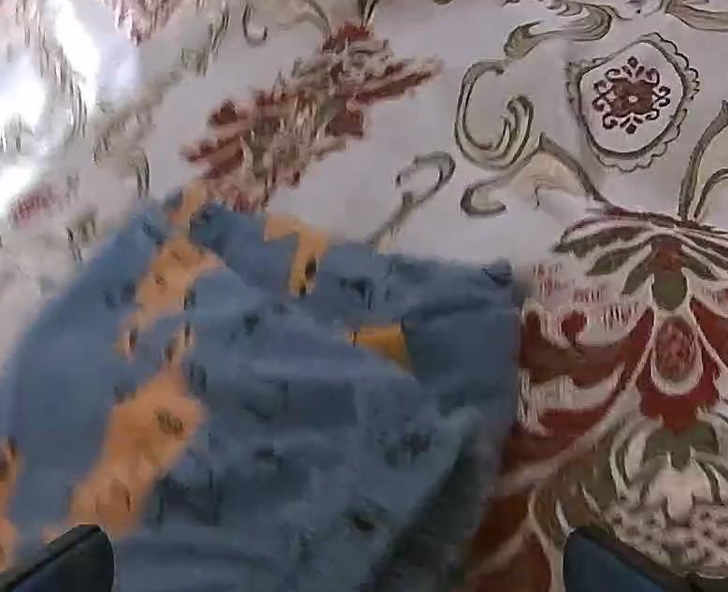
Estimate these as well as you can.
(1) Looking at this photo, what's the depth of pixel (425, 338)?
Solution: approximately 194 millimetres
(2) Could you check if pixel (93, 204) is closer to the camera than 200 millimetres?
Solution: no
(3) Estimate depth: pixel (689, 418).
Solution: approximately 164 millimetres
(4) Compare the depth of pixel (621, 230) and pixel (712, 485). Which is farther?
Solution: pixel (621, 230)
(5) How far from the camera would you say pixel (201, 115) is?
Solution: approximately 443 millimetres
